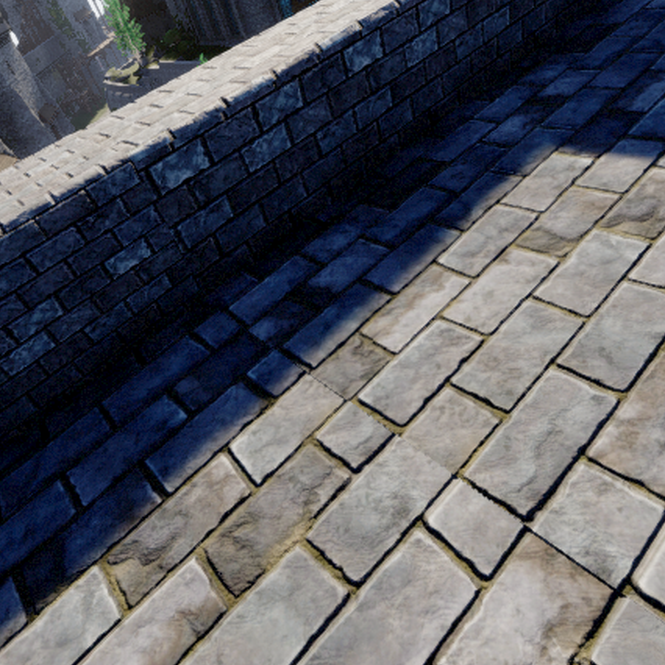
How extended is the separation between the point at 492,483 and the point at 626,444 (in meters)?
0.49

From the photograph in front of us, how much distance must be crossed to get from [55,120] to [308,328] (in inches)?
3043

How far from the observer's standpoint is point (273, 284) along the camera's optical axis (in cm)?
305

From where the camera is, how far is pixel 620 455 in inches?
75.4

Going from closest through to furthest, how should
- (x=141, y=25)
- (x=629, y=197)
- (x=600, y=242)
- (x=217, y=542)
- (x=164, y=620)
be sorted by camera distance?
(x=164, y=620)
(x=217, y=542)
(x=600, y=242)
(x=629, y=197)
(x=141, y=25)

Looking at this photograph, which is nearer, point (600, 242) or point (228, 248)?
point (600, 242)

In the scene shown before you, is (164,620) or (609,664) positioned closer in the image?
(609,664)

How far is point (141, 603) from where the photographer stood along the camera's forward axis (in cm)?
190

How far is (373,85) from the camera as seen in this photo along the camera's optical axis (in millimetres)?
3396

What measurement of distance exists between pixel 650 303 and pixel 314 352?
150 centimetres

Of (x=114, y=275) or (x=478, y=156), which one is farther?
(x=478, y=156)

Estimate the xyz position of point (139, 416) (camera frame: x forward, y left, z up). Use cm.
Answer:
(255, 101, -43)

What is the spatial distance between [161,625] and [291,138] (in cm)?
264

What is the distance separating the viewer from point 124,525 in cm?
215

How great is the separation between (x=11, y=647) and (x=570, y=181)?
11.7 ft

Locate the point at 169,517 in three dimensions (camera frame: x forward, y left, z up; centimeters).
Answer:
(213, 70, -77)

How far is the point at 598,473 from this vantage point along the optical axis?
1862 mm

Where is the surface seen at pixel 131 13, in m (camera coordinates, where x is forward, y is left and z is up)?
(53.65, 23.70, 37.65)

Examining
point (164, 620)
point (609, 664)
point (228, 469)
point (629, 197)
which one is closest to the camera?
point (609, 664)

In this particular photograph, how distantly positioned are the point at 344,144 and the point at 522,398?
7.07 ft

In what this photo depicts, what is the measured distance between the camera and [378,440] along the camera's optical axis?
2.14m

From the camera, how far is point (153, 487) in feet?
7.41

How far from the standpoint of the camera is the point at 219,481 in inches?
86.5
